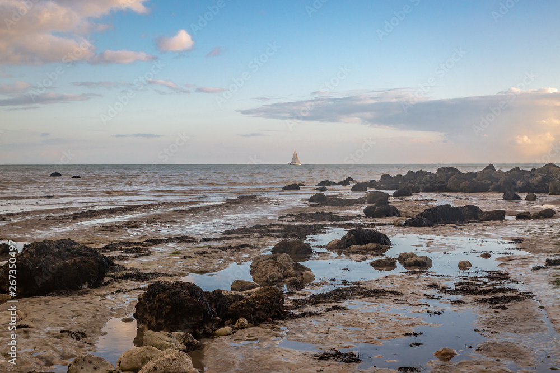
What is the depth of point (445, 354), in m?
5.832
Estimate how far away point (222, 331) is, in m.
6.984
